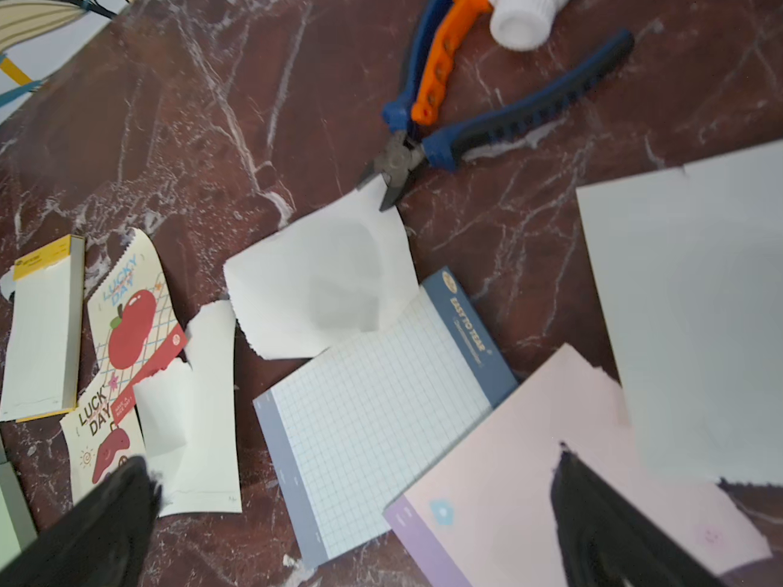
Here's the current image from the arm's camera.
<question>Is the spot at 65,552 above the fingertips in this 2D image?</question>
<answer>No.</answer>
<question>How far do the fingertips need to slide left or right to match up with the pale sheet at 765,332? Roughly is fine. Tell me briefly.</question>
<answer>For the pale sheet at 765,332: 17 centimetres right.</answer>
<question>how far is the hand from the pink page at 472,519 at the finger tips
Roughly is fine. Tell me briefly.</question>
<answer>roughly 13 centimetres</answer>
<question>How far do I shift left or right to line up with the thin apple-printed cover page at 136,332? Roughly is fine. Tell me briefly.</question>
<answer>Should be 17 centimetres left.</answer>
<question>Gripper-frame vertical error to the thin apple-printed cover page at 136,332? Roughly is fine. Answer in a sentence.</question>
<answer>Go 11 centimetres down.</answer>
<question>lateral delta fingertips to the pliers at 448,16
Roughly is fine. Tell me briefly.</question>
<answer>Just about 6 centimetres right.</answer>
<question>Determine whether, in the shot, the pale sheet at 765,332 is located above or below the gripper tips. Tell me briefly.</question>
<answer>In the shot, the pale sheet at 765,332 is above the gripper tips.</answer>
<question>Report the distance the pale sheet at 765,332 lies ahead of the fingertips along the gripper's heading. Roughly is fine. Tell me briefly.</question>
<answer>The pale sheet at 765,332: 7 centimetres.</answer>
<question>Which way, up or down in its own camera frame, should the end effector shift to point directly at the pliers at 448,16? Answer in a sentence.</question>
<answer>Go up.</answer>
